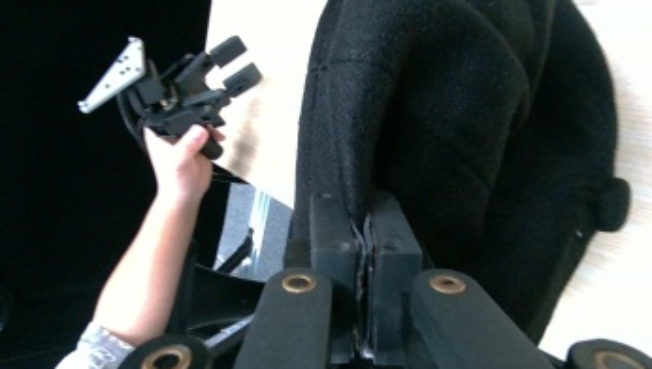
1. Depth reading at the spot at column 620, row 277?
Approx. 0.235 m
2. What is the true 3D distance from the spot at column 406, row 179 to the spot at column 430, row 281?
Approx. 0.059 m
3. Depth of the spot at column 406, row 179 from the viewer?
Approx. 0.129 m
